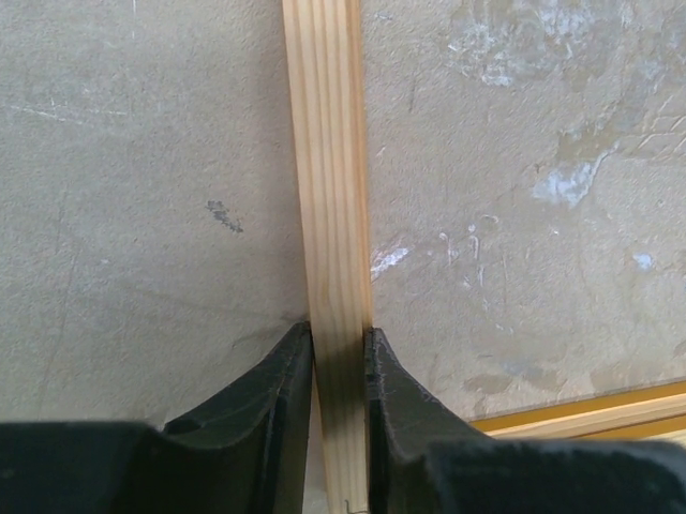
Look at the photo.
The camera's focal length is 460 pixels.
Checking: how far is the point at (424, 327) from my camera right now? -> 6.2 inches.
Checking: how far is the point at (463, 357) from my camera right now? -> 6.5 inches.
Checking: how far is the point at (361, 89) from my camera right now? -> 5.1 inches.
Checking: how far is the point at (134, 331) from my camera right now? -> 5.6 inches.
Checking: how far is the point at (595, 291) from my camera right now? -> 6.5 inches.
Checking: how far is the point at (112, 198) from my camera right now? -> 5.1 inches.
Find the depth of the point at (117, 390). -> 5.8 inches.
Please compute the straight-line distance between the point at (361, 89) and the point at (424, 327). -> 3.2 inches.
